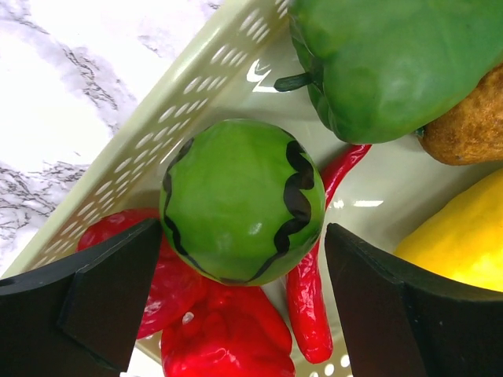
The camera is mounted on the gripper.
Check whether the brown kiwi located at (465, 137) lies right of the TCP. yep
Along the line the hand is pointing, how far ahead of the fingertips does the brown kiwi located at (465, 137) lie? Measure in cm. 2.0 cm
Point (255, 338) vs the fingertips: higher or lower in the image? lower
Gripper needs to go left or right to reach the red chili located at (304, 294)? right
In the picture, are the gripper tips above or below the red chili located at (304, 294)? above
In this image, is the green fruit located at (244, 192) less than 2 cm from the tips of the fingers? nope
